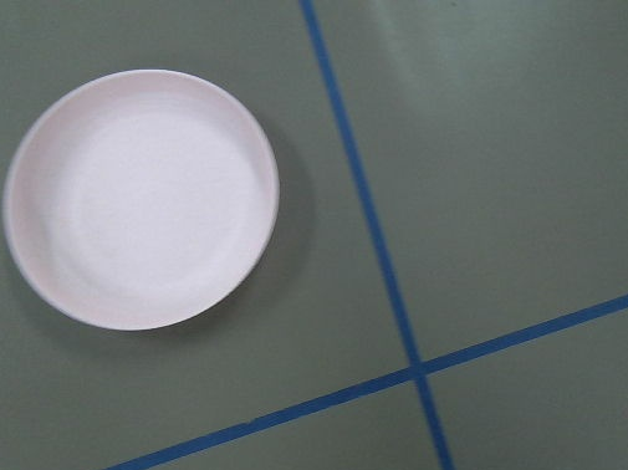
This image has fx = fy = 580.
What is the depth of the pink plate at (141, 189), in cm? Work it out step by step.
Actual size: about 20.4 cm
Opposite edges: (4, 199), (277, 199)
Size in the image = 277 - 4 = 273 px
Depth = focal length * actual size / size in the image = 580 * 20.4 / 273 = 43.3 cm
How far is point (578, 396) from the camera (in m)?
0.46
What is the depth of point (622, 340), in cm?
46.2
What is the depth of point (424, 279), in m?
0.47
